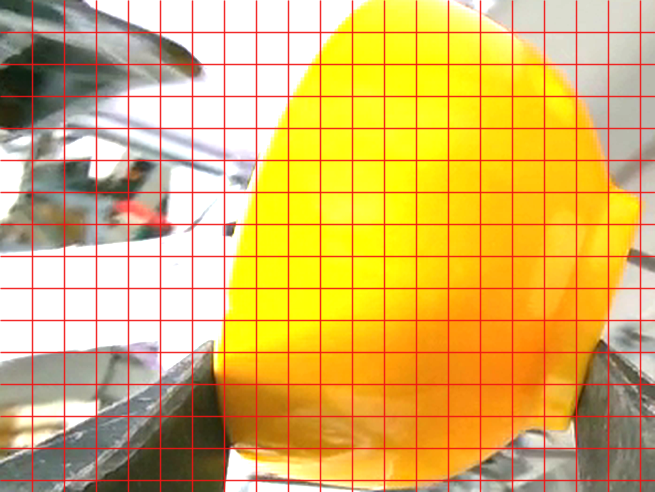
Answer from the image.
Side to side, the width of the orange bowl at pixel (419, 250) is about 6.6 cm.
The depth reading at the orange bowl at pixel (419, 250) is 11.7 cm.
